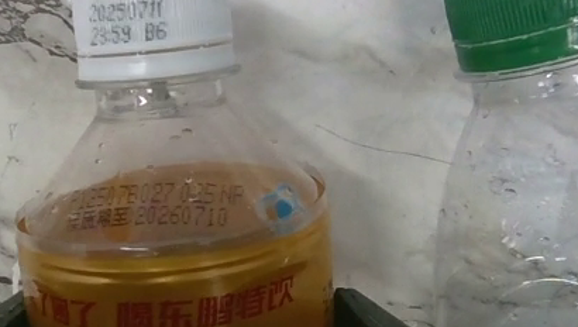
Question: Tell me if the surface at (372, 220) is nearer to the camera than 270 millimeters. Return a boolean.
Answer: true

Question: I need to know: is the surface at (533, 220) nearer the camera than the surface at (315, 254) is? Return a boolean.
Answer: false

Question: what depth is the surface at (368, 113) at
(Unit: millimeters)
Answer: Somewhere near 156 millimeters.

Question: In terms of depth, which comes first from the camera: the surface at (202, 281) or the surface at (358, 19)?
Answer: The closer one is the surface at (202, 281).

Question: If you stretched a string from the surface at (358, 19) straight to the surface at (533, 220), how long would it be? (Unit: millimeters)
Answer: Looks like 67 millimeters.

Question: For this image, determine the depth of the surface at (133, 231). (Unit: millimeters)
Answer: The camera is 102 millimeters from the surface at (133, 231).

